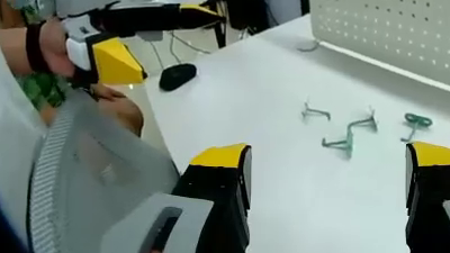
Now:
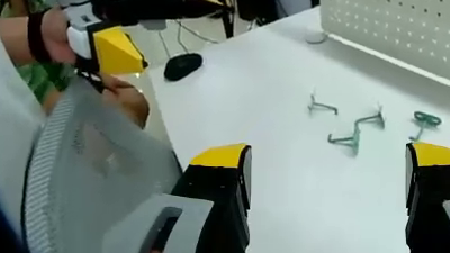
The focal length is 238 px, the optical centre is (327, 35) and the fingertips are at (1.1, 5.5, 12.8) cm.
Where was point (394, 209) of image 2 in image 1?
[390, 210]
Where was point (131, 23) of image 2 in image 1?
[128, 34]
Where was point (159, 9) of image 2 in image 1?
[156, 20]
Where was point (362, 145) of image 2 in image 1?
[355, 148]
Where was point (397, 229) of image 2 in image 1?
[394, 229]
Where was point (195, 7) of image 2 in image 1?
[191, 18]
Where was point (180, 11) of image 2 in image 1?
[177, 22]
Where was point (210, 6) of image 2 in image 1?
[207, 16]
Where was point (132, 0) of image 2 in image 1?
[129, 11]
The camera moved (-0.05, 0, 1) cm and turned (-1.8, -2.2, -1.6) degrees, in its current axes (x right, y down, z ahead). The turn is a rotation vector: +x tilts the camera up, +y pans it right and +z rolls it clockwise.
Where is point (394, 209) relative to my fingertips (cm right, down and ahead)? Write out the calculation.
In image 1: (390, 210)
Lens distortion: too large to triangulate
Depth by eye ≈ 20.1 cm
Right of the camera ≈ 7.2 cm
Down from the camera ≈ 19.0 cm
Offset = (right, down, depth) - fingertips = (7.2, 19.0, 20.1) - (1.1, 5.5, 12.8) = (6.1, 13.5, 7.3) cm
Between the fingers? no
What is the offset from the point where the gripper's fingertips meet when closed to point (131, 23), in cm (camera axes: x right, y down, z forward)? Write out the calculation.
In image 1: (128, 34)
Lens distortion: too large to triangulate
Depth by eye ≈ 20.0 cm
Right of the camera ≈ -22.2 cm
Down from the camera ≈ -1.4 cm
Offset = (right, down, depth) - fingertips = (-22.2, -1.4, 20.0) - (1.1, 5.5, 12.8) = (-23.3, -6.9, 7.2) cm
Between the fingers? no
